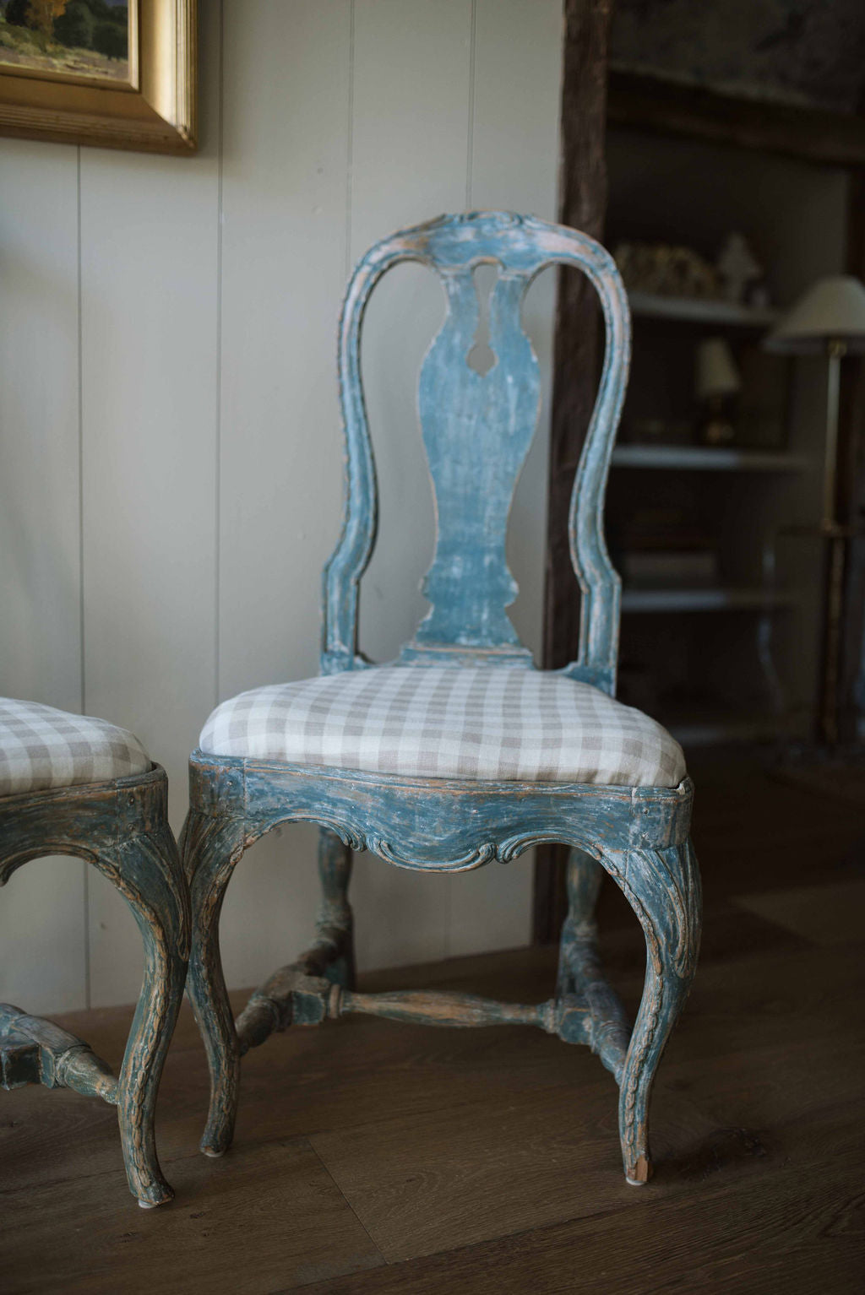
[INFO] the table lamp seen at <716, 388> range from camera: 11.1 ft
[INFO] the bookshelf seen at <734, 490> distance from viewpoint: 11.9 ft
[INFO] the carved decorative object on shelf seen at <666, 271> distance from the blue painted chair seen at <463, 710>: 6.5 ft
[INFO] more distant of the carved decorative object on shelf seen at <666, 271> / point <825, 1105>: the carved decorative object on shelf seen at <666, 271>
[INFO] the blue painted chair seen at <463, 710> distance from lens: 5.3 ft
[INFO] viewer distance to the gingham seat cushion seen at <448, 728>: 5.1 ft
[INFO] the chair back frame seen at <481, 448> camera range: 6.0 ft
